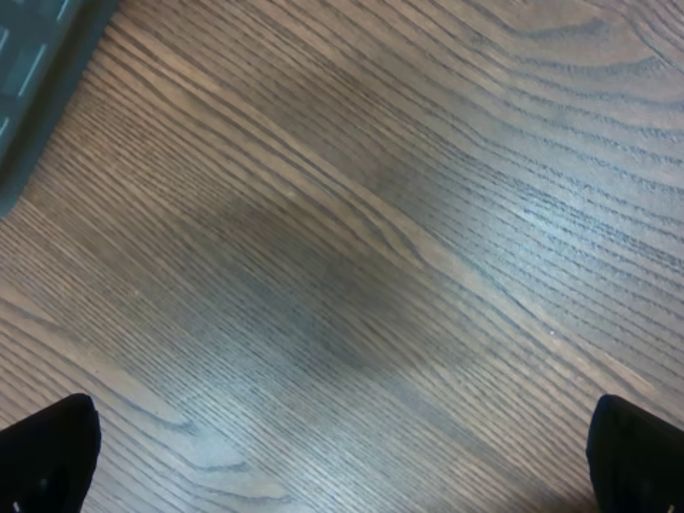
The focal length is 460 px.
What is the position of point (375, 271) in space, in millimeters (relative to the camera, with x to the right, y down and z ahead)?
(17, 8, 236)

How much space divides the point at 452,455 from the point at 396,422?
34 mm

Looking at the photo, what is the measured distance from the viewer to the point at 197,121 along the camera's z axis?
0.236 meters

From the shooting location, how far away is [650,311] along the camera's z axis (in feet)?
0.737

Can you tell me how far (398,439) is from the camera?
0.246 m

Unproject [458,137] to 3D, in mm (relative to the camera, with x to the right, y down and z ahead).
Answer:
(56, -57, 224)

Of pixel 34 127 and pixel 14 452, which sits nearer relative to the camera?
pixel 14 452

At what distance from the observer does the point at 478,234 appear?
0.750 ft

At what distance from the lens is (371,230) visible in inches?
9.20

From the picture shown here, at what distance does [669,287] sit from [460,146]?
0.121 metres

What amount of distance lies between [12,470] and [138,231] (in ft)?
0.631

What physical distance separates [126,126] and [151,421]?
0.163 meters

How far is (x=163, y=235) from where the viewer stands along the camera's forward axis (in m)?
0.245

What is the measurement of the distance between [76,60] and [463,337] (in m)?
0.235

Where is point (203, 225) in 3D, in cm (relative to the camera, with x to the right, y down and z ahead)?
(-7.3, -1.6, 24.2)

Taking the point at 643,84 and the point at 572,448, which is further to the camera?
the point at 572,448

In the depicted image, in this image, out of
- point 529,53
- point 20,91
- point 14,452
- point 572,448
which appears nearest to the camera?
point 14,452

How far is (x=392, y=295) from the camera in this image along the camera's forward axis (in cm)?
23.7

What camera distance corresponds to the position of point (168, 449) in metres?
0.262

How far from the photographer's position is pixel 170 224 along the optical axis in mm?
244

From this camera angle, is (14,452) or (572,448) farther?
(572,448)

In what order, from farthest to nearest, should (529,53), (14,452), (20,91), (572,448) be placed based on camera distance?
(572,448) → (529,53) → (20,91) → (14,452)

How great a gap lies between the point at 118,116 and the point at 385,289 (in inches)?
6.51
